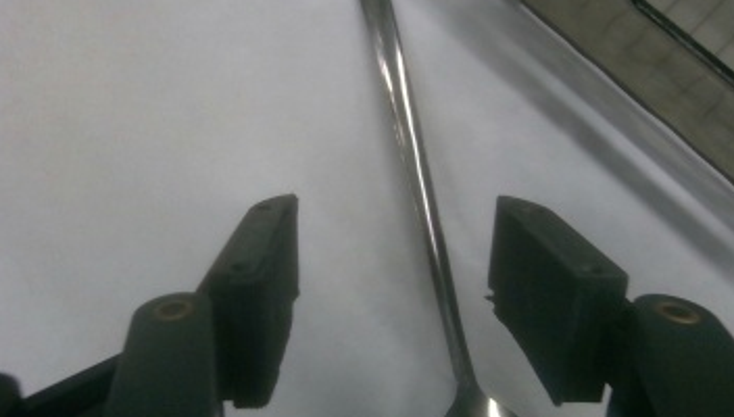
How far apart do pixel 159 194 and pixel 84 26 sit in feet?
0.22

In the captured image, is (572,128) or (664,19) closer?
(664,19)

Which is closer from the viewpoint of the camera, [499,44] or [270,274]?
[270,274]

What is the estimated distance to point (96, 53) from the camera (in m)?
0.15

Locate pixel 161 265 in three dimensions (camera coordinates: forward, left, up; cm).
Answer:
(14.3, 6.6, -1.8)

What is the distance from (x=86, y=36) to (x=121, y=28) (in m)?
0.01

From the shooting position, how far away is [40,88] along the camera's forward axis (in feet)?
0.49

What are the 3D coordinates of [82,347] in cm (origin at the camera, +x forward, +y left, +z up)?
(14.1, 9.0, -4.4)

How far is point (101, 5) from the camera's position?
152mm

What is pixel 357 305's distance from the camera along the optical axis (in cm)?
14.1

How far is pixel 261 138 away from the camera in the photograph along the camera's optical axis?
147 millimetres

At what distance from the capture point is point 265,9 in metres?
0.15

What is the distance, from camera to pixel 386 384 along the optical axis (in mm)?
139

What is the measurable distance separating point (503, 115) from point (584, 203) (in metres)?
0.04

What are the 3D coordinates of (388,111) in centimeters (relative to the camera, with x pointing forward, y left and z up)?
(14.7, -0.7, 3.2)

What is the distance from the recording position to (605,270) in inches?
2.80

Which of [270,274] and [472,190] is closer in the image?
[270,274]

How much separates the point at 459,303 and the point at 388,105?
0.07 m

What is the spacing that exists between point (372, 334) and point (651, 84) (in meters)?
0.11

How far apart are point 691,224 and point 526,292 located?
0.298 feet

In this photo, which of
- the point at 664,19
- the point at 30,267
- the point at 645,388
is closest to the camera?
the point at 645,388

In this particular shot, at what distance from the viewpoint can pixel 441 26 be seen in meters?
0.15

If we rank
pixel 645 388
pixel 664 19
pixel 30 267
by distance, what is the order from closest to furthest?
pixel 645 388 → pixel 664 19 → pixel 30 267
